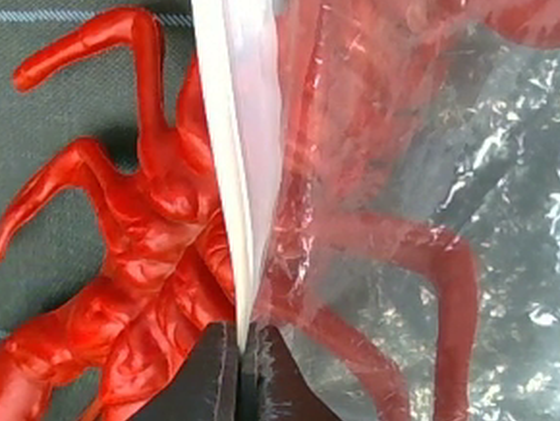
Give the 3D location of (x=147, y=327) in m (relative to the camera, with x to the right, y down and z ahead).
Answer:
(-0.032, 0.028, 0.181)

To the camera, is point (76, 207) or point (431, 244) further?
point (76, 207)

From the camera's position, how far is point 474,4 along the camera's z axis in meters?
0.166

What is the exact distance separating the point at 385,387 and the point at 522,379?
3.4 centimetres

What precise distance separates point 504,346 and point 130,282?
0.094m

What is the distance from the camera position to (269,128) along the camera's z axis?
14.6 cm

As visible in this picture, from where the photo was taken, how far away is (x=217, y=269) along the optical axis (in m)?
0.164

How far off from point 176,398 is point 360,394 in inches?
3.79

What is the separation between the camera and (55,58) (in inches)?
7.94

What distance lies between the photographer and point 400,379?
19.4 cm

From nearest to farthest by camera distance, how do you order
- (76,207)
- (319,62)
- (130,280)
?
(319,62) < (130,280) < (76,207)

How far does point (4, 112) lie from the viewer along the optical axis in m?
0.236

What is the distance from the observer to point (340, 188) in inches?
6.93

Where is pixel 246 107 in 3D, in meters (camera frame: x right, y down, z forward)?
(-0.006, -0.019, 0.142)

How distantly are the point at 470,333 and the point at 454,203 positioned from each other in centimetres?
3.3

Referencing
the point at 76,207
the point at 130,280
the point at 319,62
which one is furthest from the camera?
the point at 76,207

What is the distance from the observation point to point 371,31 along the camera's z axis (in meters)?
0.170

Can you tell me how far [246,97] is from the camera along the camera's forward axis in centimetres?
14.3

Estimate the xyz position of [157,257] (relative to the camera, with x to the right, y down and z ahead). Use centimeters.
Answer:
(-2.9, 1.1, 18.0)

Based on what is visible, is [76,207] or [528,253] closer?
[528,253]

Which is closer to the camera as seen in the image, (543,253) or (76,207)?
(543,253)

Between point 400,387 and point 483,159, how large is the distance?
0.203 feet

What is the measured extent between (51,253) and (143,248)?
75mm
